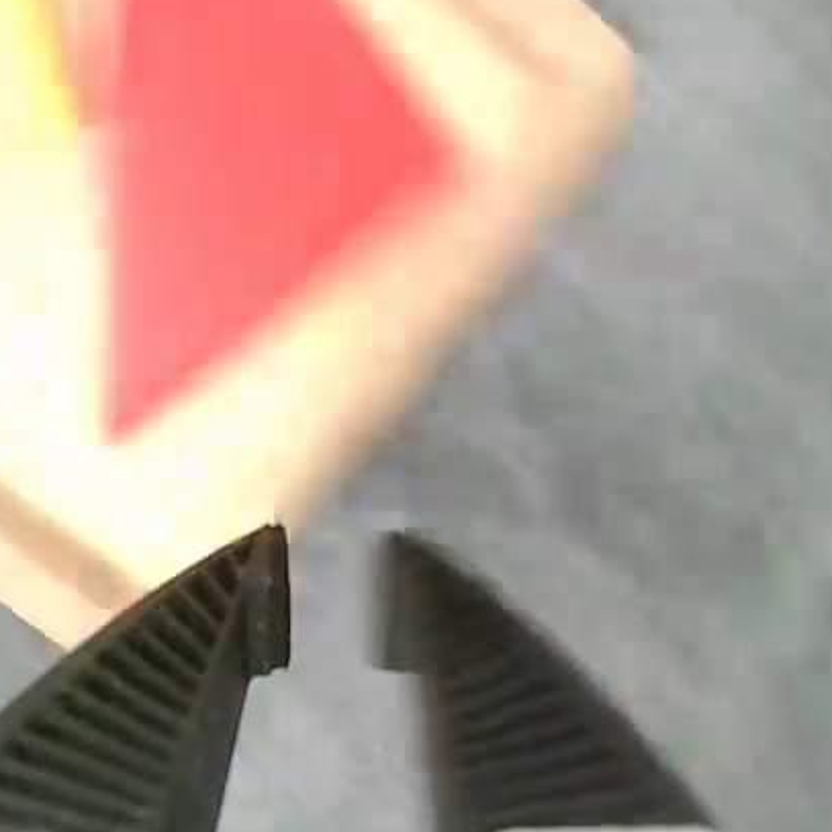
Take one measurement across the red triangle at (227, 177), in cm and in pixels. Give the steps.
Real size: about 5.0 cm
Opposite edges: (109, 178), (446, 176)
Size in the image = sqrt((446 - 109)^2 + (178 - 176)^2) = 337 px
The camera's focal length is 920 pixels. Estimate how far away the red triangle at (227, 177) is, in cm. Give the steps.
Depth = focal length * real size / size in the image = 920 * 5.0 / 337 = 13.6 cm
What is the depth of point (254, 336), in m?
0.143
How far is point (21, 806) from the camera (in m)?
0.079
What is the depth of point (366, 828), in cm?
16.7
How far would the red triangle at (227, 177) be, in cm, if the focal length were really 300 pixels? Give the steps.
Depth = focal length * real size / size in the image = 300 * 5.0 / 337 = 4.5 cm
